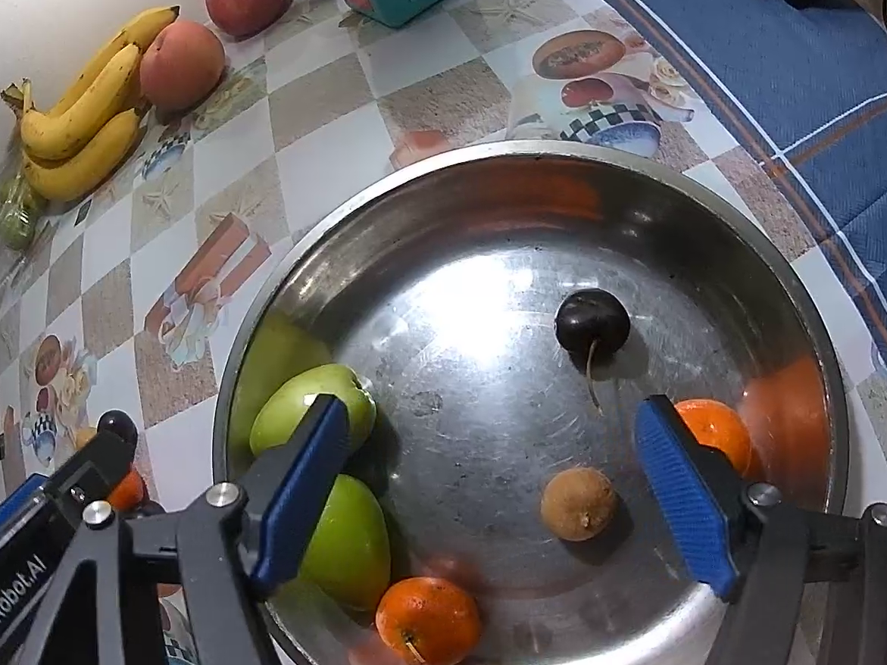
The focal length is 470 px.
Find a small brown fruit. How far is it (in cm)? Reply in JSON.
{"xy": [576, 504], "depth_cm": 13.5}
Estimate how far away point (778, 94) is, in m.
0.203
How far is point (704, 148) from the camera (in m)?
0.199
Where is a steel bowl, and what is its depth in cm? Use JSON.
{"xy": [648, 207], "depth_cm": 16.9}
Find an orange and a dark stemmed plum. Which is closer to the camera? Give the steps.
Orange: at (427, 621), depth ~ 12.5 cm
Dark stemmed plum: at (593, 328), depth ~ 15.8 cm
Compare the depths: 12.5 < 15.8
Closer: orange
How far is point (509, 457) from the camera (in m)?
0.167
